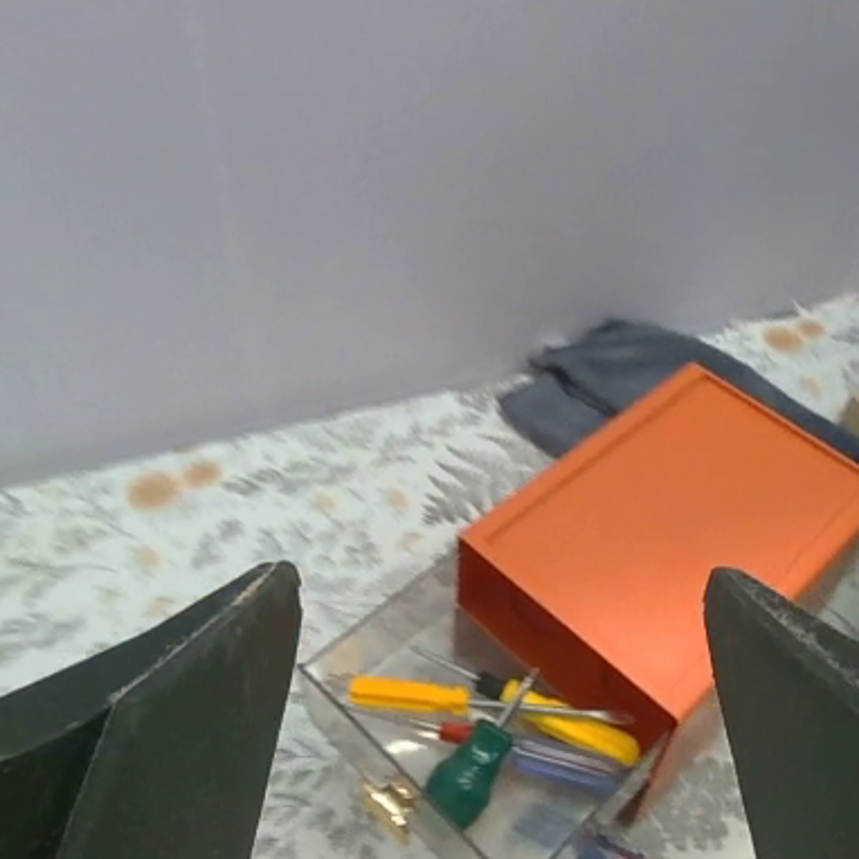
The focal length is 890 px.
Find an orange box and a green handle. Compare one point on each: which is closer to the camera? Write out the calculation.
Orange box: at (583, 572), depth ≈ 49.8 cm
Green handle: at (459, 785), depth ≈ 44.5 cm
Compare the depths: 44.5 < 49.8
Closer: green handle
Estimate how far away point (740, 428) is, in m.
0.585
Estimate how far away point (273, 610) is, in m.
0.135
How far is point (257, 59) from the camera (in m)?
0.561
